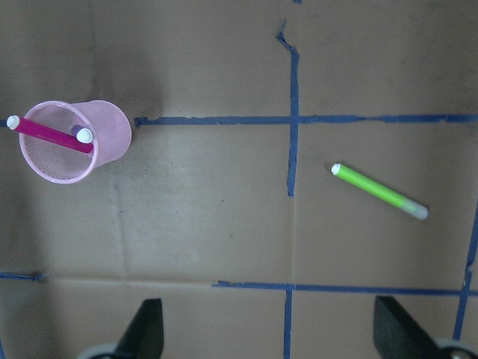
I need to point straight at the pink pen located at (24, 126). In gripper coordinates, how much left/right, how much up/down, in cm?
You'd move 23.5 cm to the left and 9.5 cm up.
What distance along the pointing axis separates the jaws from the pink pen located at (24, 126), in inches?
Close to 8.0 in.
